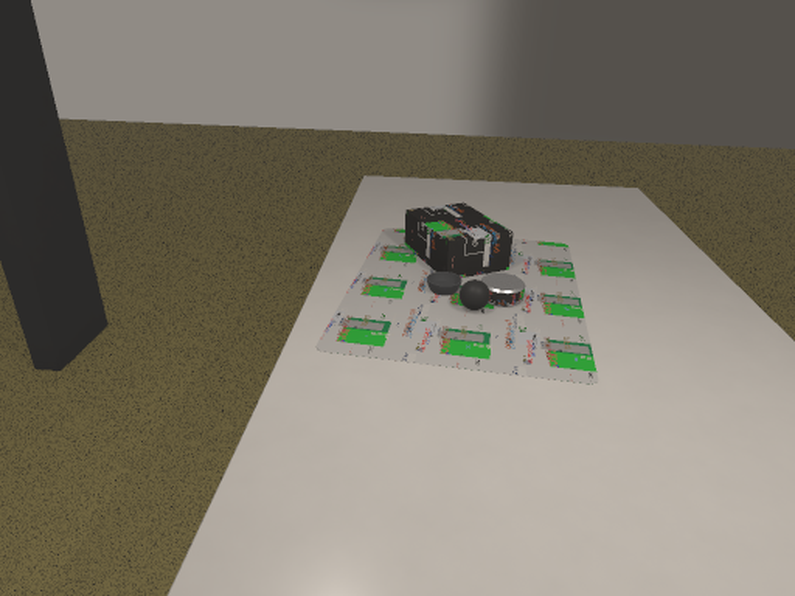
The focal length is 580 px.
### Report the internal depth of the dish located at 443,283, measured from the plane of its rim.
1.8cm.

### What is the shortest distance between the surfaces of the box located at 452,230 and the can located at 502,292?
6.2cm.

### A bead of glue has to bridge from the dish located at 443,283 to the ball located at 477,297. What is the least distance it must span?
3.0cm.

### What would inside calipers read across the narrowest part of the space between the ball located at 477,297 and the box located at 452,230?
9.6cm.

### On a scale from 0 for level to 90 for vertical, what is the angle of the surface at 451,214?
0°.

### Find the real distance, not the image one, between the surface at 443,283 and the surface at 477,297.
13.4cm.

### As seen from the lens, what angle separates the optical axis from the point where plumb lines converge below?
63°.

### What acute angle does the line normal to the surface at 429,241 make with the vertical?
90°.

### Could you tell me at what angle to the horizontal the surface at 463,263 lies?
90°.

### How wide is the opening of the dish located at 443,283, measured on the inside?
6.4cm.

